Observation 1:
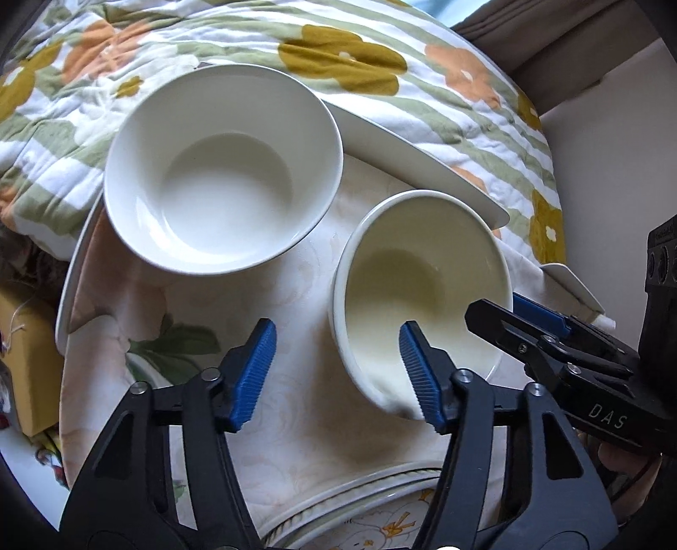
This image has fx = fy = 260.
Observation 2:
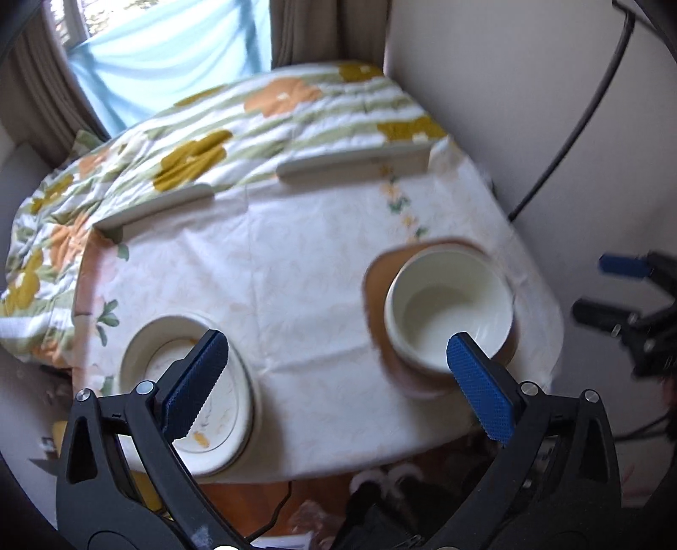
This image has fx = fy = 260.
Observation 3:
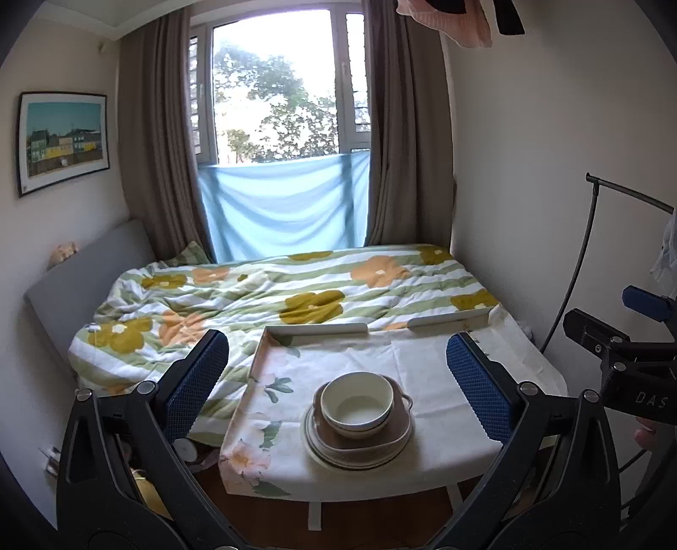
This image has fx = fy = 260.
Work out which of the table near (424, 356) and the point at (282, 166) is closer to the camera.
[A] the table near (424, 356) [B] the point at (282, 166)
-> A
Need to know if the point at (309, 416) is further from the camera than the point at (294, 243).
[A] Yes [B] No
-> B
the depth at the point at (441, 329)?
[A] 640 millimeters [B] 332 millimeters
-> A
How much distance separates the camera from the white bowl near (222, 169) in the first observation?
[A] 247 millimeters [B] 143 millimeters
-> B
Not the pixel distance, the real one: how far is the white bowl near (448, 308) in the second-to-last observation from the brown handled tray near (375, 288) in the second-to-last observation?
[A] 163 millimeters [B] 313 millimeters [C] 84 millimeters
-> C
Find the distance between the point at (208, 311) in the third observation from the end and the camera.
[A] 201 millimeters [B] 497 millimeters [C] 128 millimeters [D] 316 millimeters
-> C
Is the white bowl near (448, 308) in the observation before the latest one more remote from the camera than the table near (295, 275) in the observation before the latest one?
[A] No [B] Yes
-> A
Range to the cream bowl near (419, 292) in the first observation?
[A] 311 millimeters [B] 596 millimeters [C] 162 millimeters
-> C
